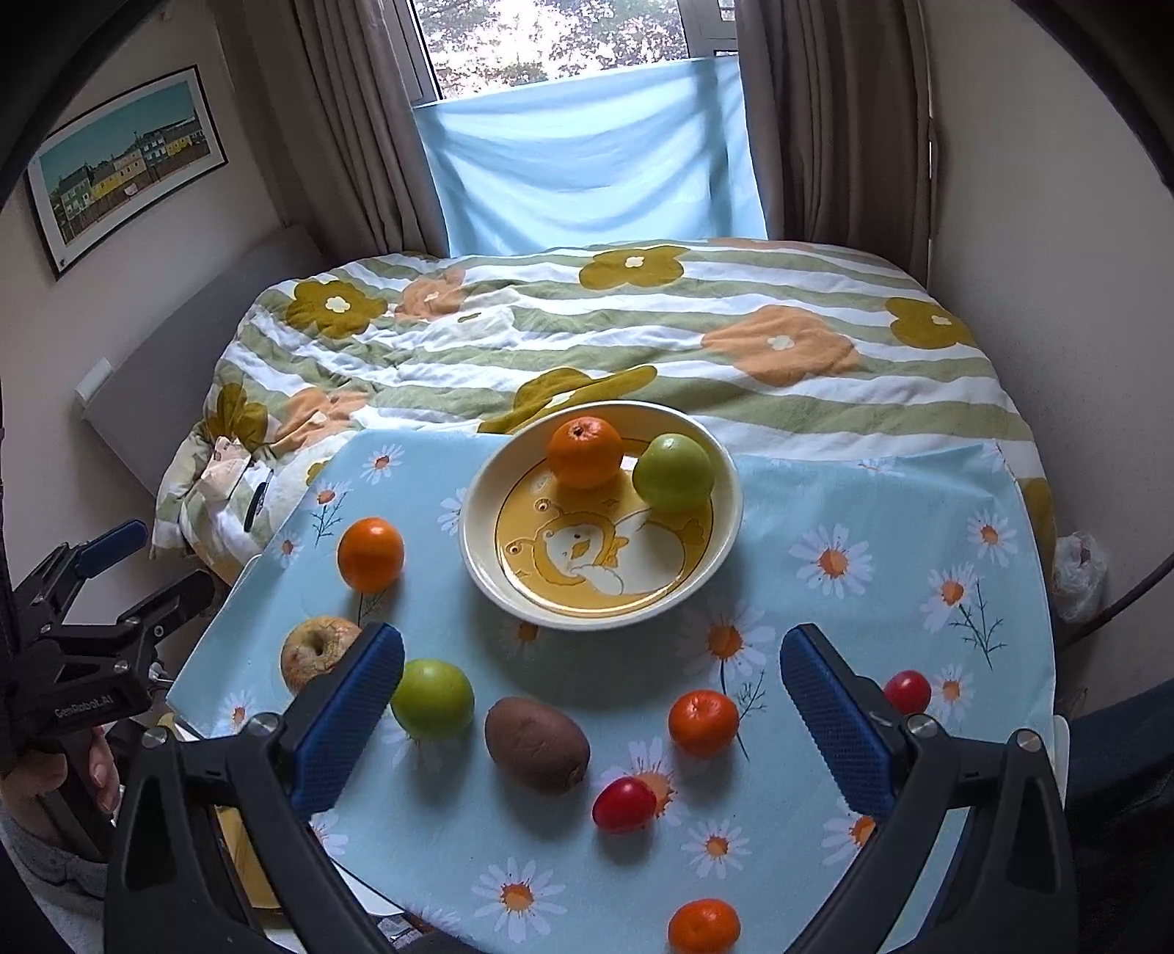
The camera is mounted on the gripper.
I'm curious how wide the green apple at (674, 472) is.
Answer: 5.3 centimetres.
How far away from the viewer does the red tomato at (625, 806) sit?
Answer: 19.1 centimetres.
